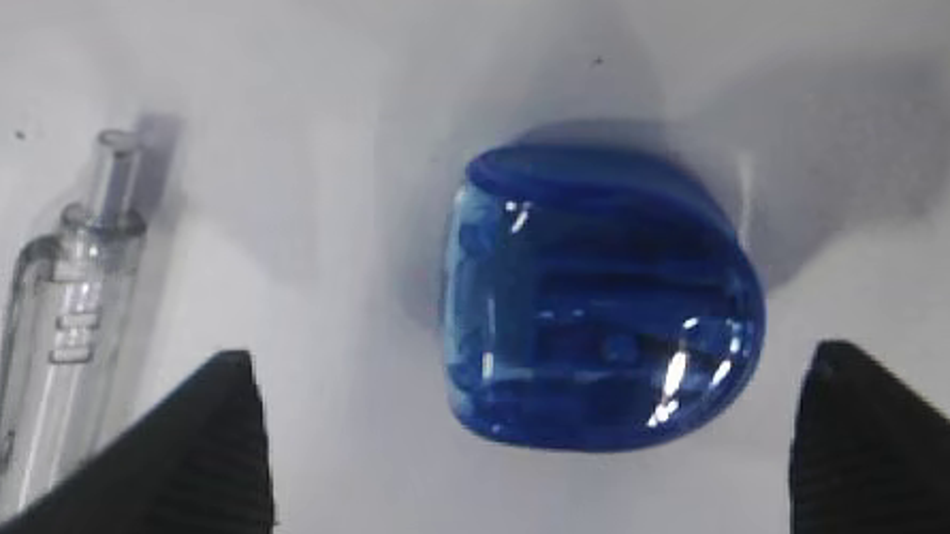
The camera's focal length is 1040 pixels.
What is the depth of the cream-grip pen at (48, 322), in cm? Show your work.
True size ≈ 1.5 cm
Endpoints: (7, 314), (120, 338)
Apparent size = √((120 - 7)² + (338 - 314)²) = 116 px
Distance from the camera = focal length × true size / apparent size = 1040 × 1.5 / 116 = 13.4 cm
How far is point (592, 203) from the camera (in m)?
0.127
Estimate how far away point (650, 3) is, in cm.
13.5
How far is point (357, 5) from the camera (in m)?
0.137
